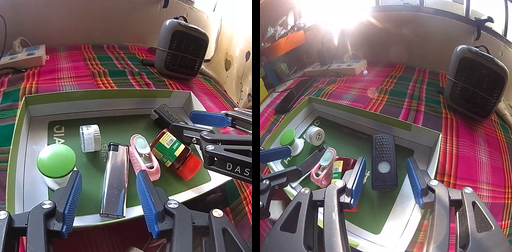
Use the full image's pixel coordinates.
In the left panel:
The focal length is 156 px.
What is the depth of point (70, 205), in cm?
8.1
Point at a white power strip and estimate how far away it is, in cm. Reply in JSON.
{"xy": [2, 66], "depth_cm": 25.0}
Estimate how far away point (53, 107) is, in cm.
18.6
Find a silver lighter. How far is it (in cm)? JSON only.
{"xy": [115, 182], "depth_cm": 13.7}
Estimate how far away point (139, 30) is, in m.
0.389
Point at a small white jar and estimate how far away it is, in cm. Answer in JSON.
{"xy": [90, 137], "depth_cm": 14.9}
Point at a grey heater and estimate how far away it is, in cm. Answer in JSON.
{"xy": [182, 50], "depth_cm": 26.5}
